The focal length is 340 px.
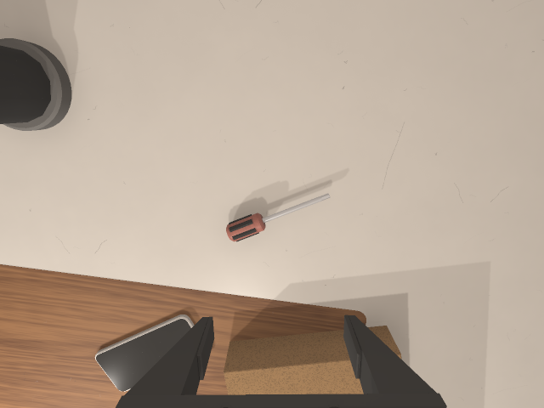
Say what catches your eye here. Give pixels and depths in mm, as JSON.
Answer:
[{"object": "phone", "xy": [141, 351], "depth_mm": 442}, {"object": "screwdriver", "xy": [258, 222], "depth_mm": 377}]

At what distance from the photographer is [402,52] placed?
34.8cm

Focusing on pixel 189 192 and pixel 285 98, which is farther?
pixel 189 192

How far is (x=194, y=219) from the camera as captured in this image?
40.0 cm

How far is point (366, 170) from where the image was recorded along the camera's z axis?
0.381m

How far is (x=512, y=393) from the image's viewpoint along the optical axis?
0.461m

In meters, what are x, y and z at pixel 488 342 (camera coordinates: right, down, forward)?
(0.282, 0.180, 0.439)

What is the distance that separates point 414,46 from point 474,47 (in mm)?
61

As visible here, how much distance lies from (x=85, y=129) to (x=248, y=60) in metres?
0.195

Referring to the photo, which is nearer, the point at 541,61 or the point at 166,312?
the point at 541,61

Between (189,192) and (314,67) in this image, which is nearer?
(314,67)

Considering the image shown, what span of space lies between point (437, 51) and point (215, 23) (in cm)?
22.9

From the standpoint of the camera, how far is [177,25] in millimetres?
344

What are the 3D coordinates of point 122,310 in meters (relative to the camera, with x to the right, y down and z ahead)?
(-0.192, 0.137, 0.435)

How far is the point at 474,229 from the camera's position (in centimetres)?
39.8

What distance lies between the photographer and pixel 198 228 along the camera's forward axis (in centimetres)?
40.3

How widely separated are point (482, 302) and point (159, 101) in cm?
45.5

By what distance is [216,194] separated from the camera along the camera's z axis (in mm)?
391
